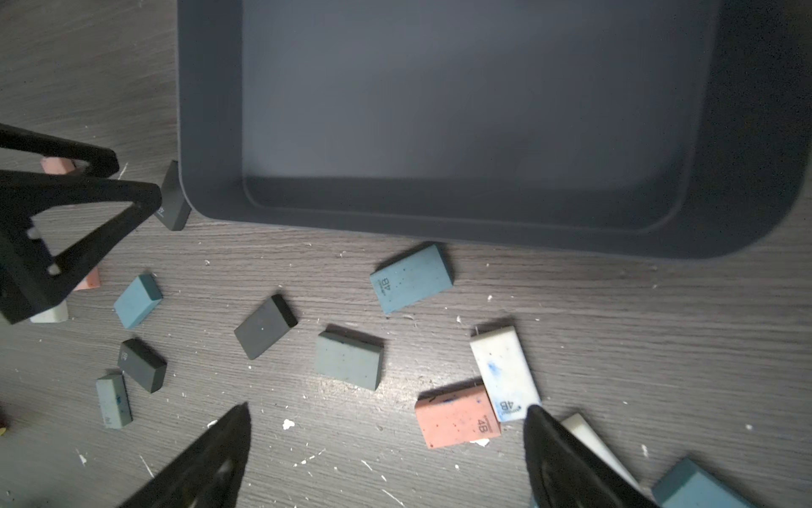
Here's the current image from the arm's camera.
If a robot sorting these two by position mixed up its rule and ordered them right-to-left instead of left-to-right, which comes first, the dark grey block eraser at (142,364) or the white eraser at (579,422)?
Answer:
the white eraser
If the camera may only move in a straight line, which of the white eraser at (579,422) or the dark grey block eraser at (142,364) is the longer trip to bump?
Answer:
the dark grey block eraser
If the two objects were actually the same size, which would look smaller in the image, the white eraser at (579,422) or the dark grey block eraser at (142,364)?
Answer:
the dark grey block eraser
Suppose the dark grey block eraser at (142,364) stays put and the white eraser at (579,422) gets nudged toward it. Seen from the camera, does the white eraser at (579,422) slide right or left?
Answer:
left
